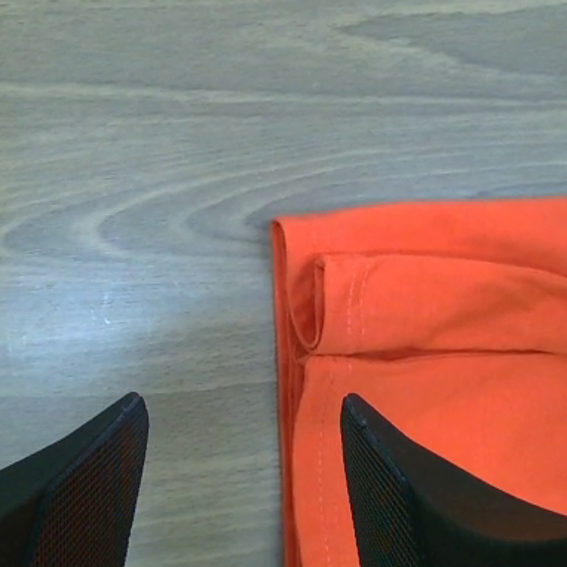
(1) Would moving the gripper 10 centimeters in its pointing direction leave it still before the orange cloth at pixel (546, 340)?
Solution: no
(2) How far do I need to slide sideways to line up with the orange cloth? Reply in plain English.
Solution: For the orange cloth: 12.5 centimeters right.
